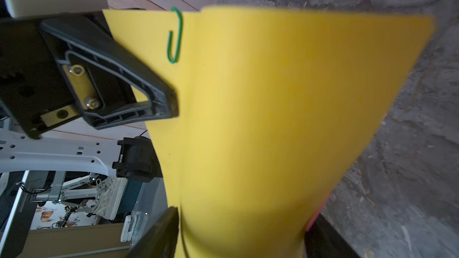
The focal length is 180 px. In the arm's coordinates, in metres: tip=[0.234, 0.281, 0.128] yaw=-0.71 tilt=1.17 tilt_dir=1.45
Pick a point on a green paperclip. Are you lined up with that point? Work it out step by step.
Green paperclip: pixel (175, 35)
Going straight down, the gripper lands at: (243, 216)
Gap right in the image: about 0.024 m (as if seen from straight overhead; perspective puts the point's pixel left of the landing spot)
Gap up in the image: about 0.064 m
Image right, in the arm's axes = (cos(yaw), sin(yaw)) = (cos(-0.71), sin(-0.71)) = (0.758, -0.652)
Image up, in the arm's axes = (-sin(yaw), cos(yaw)) = (0.652, 0.758)
Move = gap right * image right + gap up * image up = 0.024 * (0.758, -0.652) + 0.064 * (0.652, 0.758) = (0.060, 0.033) m
Goal = tip + move = (0.234, 0.281) + (0.060, 0.033) = (0.294, 0.314) m
Distance to move = sqrt(0.060^2 + 0.033^2) = 0.068 m
Lined up (within 0.02 m)? 0.068 >= 0.02, so no
